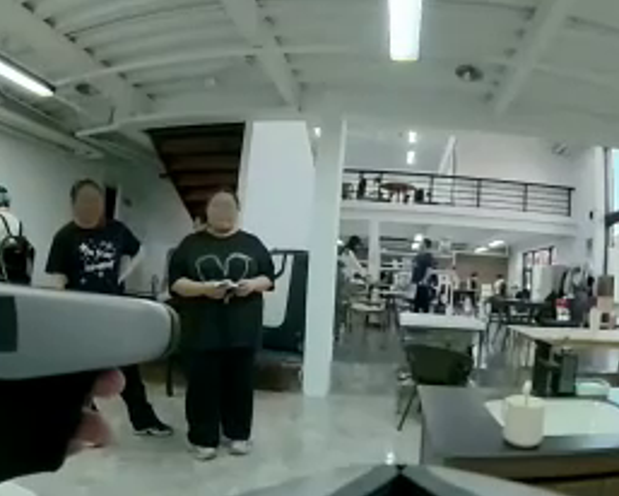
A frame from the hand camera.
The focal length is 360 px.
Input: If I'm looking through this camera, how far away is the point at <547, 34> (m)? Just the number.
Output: 1.66
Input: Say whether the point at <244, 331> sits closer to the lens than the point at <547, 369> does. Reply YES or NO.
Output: NO
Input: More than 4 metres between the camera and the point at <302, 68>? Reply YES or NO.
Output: NO
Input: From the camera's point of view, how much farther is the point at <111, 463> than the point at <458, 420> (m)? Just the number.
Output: 0.97
